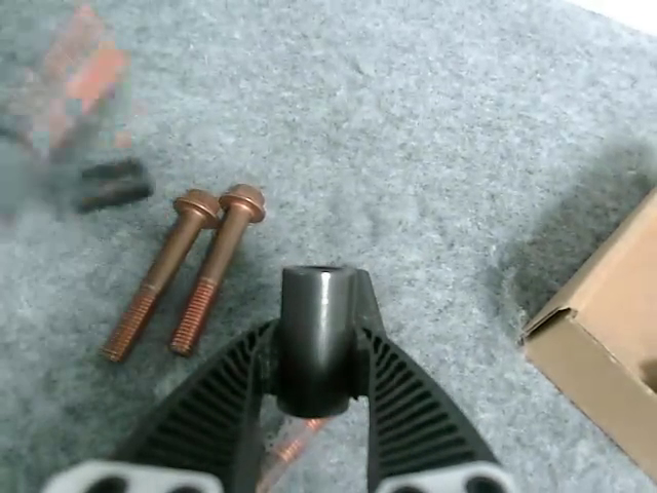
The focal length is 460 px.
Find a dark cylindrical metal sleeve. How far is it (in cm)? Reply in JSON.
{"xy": [315, 333], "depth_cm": 11.1}
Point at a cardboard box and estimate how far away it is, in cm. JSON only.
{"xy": [591, 339], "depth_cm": 15.6}
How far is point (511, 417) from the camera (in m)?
0.176
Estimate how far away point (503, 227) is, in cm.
22.1
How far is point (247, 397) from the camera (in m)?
0.094
